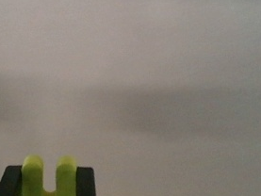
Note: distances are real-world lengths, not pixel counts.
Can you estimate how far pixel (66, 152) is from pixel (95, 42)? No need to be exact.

3 inches

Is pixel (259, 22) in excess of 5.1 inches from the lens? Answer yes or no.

Yes

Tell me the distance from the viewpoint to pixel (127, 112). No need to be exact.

10 inches

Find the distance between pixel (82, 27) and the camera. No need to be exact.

9 inches

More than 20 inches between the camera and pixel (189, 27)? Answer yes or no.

No

